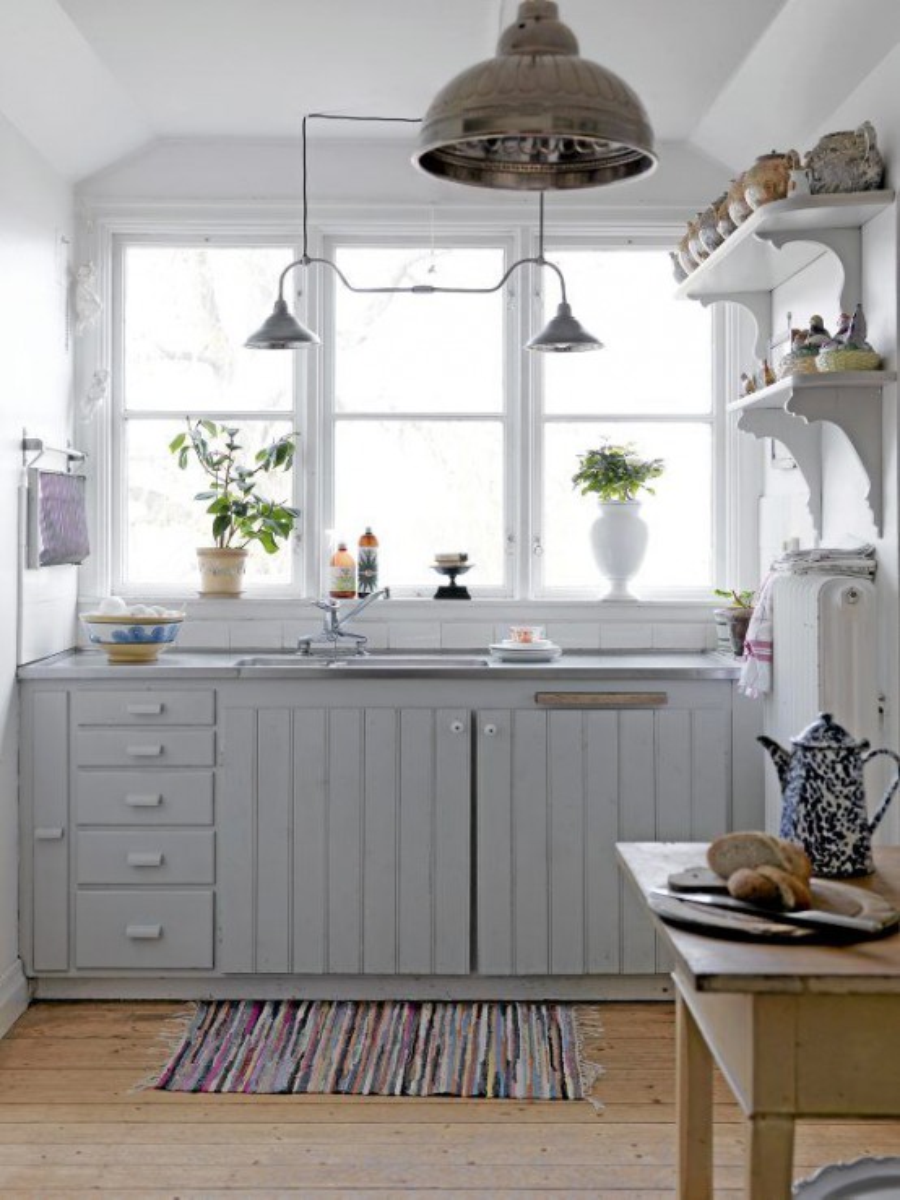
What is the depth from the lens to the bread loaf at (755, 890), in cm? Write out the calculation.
Edge pixels: (726, 887), (779, 887)
True size across the view ≈ 7.0 cm
Apparent size = 779 - 726 = 53 px
Focal length ≈ 1260 px
Distance from the camera = focal length × true size / apparent size = 1260 × 7.0 / 53 = 166.4 cm
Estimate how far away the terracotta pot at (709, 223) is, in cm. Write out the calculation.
Edge pixels: (722, 197), (708, 255)
True size across the view ≈ 18.1 cm
Apparent size = √((722 - 708)² + (255 - 197)²) = 60 px
Distance from the camera = focal length × true size / apparent size = 1260 × 18.1 / 60 = 380.1 cm
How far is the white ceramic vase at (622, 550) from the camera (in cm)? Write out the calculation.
Edge pixels: (618, 501), (618, 601)
True size across the view ≈ 34.8 cm
Apparent size = 601 - 501 = 100 px
Distance from the camera = focal length × true size / apparent size = 1260 × 34.8 / 100 = 438.5 cm
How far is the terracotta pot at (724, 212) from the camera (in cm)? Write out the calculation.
Edge pixels: (720, 197), (729, 236)
True size across the view ≈ 11.7 cm
Apparent size = √((729 - 720)² + (236 - 197)²) = 40 px
Distance from the camera = focal length × true size / apparent size = 1260 × 11.7 / 40 = 368.6 cm
